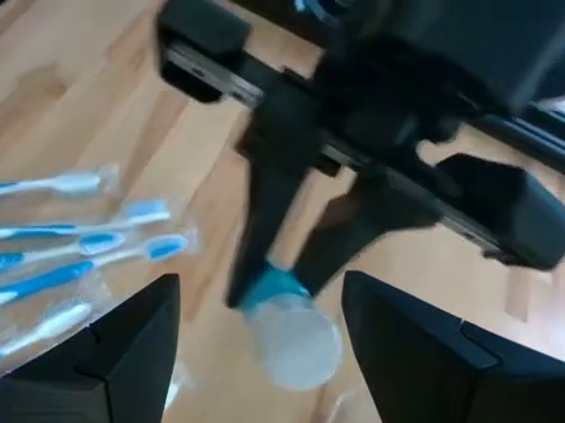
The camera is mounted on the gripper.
For the arm to point straight at the white toothbrush at (72,316), its up/down shift in the gripper's own frame is 9.0 centimetres down.
Distance from the claw tips to the blue-and-white toothbrush at (145,212) is estimated at 21.0 centimetres.
For alignment with the white toothbrush at (72,316), the direction of travel is left.
The white toothbrush at (72,316) lies ahead of the gripper tips, along the gripper axis, by 12.6 centimetres.
